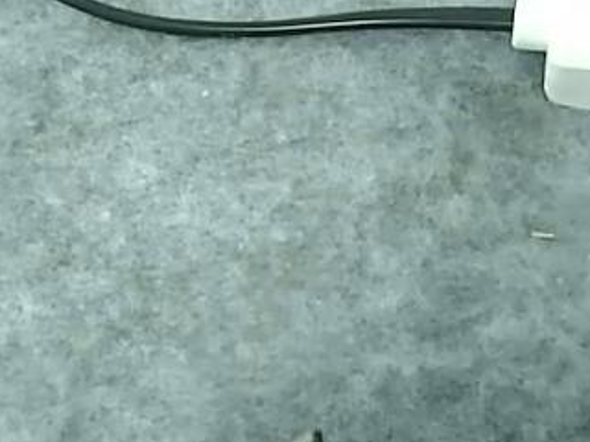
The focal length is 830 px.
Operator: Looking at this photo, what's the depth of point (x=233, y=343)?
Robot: 6.3 inches
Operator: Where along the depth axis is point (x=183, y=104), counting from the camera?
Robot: 7.2 inches
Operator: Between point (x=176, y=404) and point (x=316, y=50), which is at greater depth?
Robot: point (x=316, y=50)
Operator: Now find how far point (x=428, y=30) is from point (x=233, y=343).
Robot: 3.1 inches
